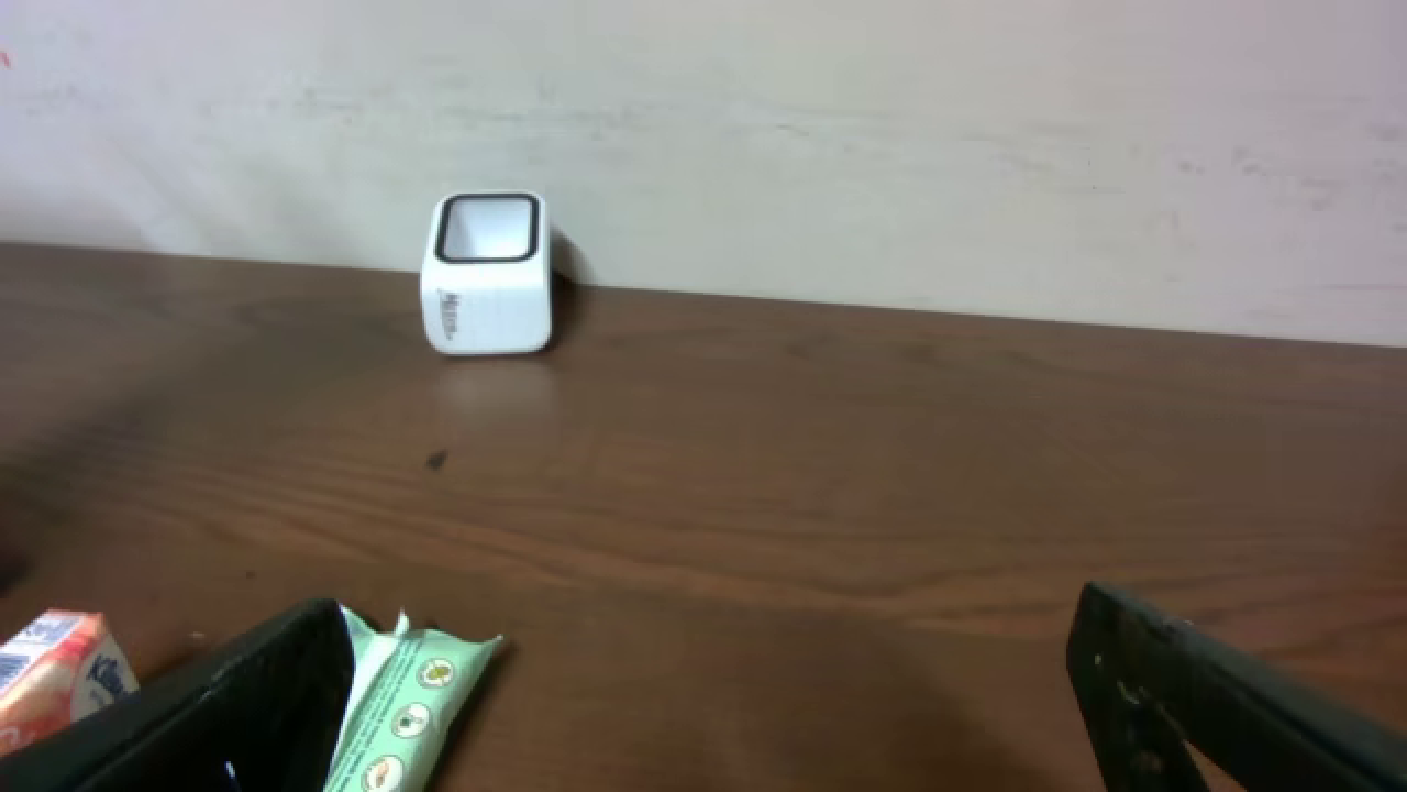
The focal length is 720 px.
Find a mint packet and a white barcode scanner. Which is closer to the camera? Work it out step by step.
Mint packet: at (418, 672), depth ≈ 25.4 cm
White barcode scanner: at (486, 271), depth ≈ 48.7 cm
Compare the depths: 25.4 < 48.7
Closer: mint packet
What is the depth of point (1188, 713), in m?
0.073
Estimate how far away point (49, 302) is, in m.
0.573
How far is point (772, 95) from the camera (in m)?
0.539
